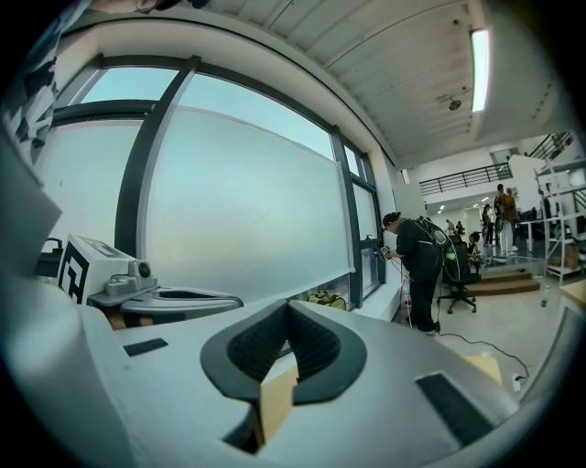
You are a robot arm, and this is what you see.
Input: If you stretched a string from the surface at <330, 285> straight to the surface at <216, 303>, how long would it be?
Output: About 127.2 centimetres.
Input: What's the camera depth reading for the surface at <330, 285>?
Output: About 121.8 centimetres.
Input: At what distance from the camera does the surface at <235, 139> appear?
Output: About 77.9 centimetres.
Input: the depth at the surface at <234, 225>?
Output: About 72.0 centimetres.
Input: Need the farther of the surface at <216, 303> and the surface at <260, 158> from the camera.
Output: The surface at <260, 158>.
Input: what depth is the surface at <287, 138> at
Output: About 105.6 centimetres.
